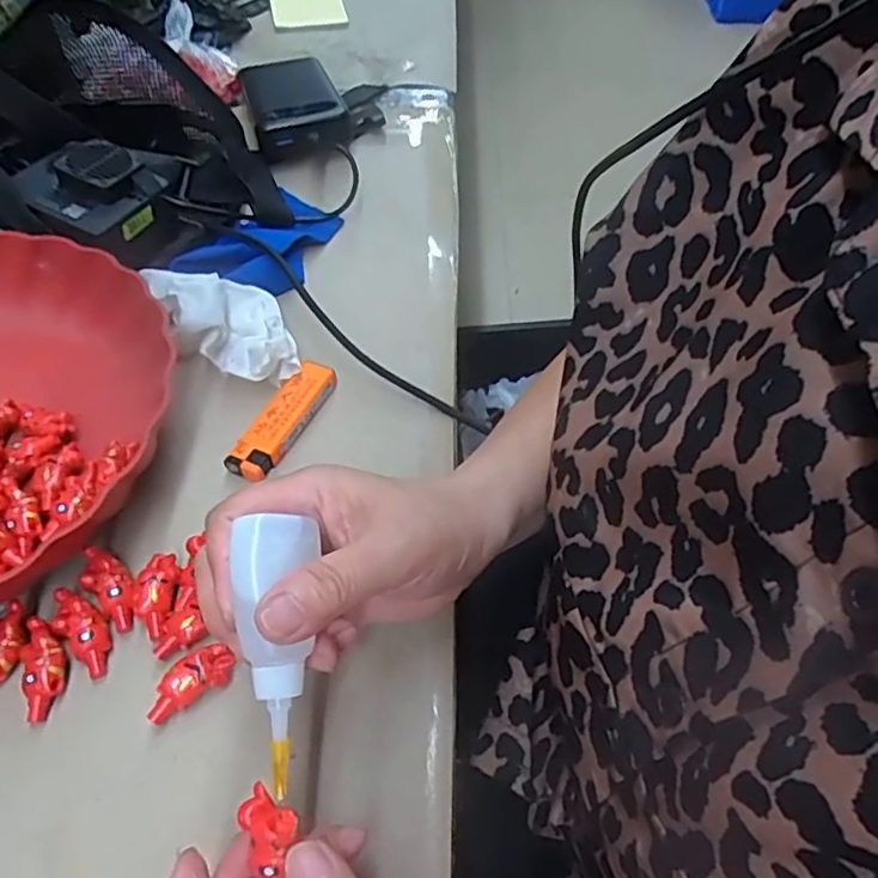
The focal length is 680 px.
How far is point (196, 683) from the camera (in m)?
0.29
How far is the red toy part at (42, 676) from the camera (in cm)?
29.7
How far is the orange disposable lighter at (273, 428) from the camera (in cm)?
38.1
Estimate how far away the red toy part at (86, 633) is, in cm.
30.6
